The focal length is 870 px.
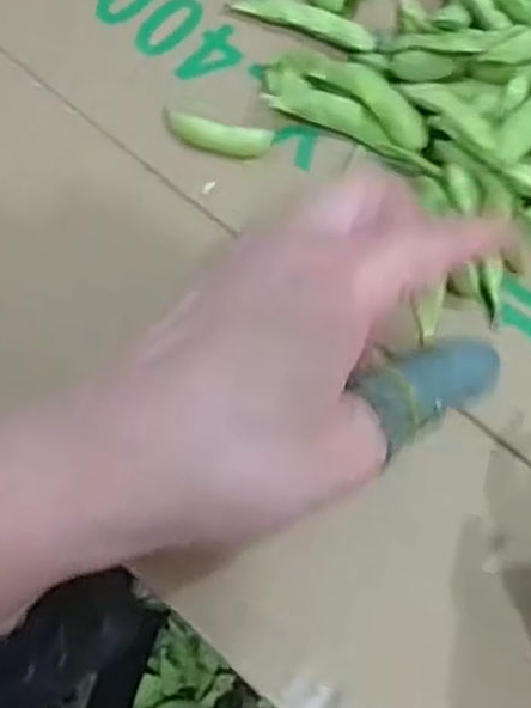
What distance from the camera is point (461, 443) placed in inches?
12.43

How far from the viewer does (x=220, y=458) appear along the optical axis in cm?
21.8

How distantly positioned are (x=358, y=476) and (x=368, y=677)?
0.304ft

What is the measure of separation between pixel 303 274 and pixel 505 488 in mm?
126

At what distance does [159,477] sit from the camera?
0.710 feet

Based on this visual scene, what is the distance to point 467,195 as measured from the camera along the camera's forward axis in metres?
0.32

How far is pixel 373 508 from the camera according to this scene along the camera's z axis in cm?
30.6

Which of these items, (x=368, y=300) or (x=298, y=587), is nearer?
(x=368, y=300)

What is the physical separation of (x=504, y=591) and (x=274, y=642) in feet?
0.25

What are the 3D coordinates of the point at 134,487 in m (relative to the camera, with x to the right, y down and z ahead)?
(-0.033, 0.032, 0.217)

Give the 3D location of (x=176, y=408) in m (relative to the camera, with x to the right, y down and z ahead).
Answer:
(-0.023, 0.013, 0.221)

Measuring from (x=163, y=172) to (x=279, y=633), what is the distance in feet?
0.57

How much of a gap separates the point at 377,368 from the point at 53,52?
7.96 inches

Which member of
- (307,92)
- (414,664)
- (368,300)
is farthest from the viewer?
(307,92)

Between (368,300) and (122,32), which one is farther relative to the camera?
(122,32)

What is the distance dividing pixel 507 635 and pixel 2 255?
216mm

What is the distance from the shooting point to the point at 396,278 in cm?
24.0

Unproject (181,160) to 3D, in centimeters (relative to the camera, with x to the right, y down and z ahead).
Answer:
(-3.4, -7.8, 34.0)

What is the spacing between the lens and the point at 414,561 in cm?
30.4

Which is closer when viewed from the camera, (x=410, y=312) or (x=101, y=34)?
(x=410, y=312)

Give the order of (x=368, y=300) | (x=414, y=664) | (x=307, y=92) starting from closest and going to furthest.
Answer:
(x=368, y=300)
(x=414, y=664)
(x=307, y=92)

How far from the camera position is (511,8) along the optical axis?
1.141 ft

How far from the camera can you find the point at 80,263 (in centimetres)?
32.5
